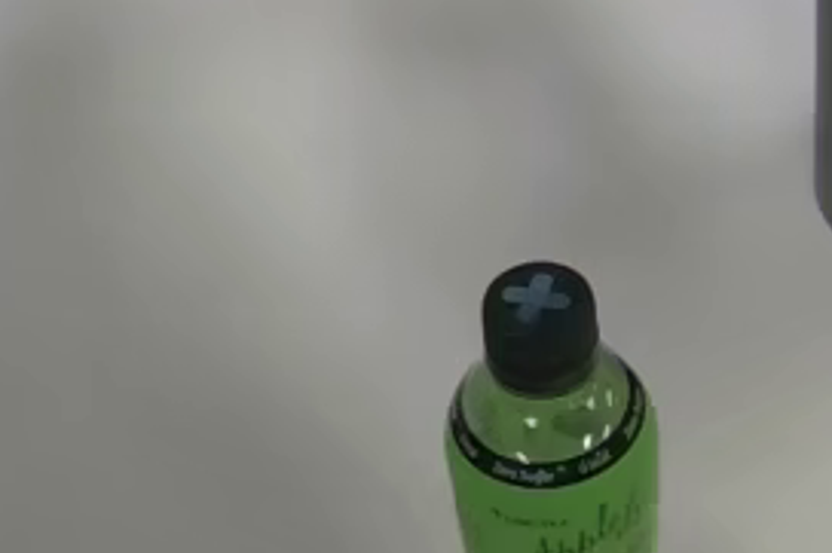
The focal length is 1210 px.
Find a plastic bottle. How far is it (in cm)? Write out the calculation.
Pixel: (555, 468)
Endpoints: (457, 502), (656, 502)
Apparent span = 656 - 457 = 199 px
Actual span ~ 5.9 cm
Distance = focal length * actual span / apparent span = 1210 * 5.9 / 199 = 35.9 cm
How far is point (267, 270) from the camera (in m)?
0.640
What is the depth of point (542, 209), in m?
0.652
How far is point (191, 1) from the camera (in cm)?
83.5
